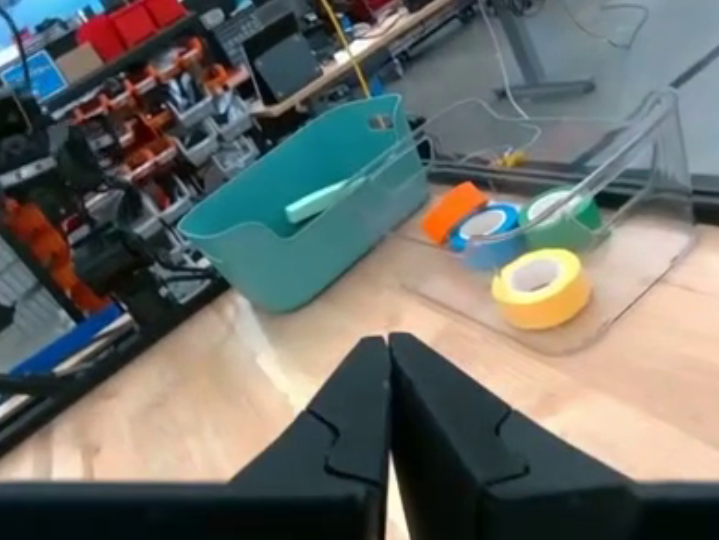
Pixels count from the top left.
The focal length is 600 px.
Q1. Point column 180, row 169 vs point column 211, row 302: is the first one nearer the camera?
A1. no

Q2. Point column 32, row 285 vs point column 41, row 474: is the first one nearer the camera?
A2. no

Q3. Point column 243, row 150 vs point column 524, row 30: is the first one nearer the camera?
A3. yes

